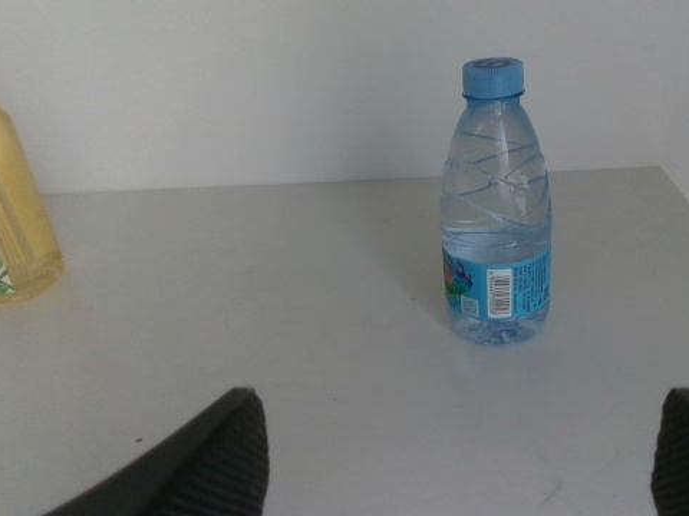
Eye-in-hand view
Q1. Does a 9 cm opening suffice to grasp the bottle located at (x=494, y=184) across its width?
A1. Yes.

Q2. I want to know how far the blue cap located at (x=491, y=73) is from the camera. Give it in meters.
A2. 0.321 m.

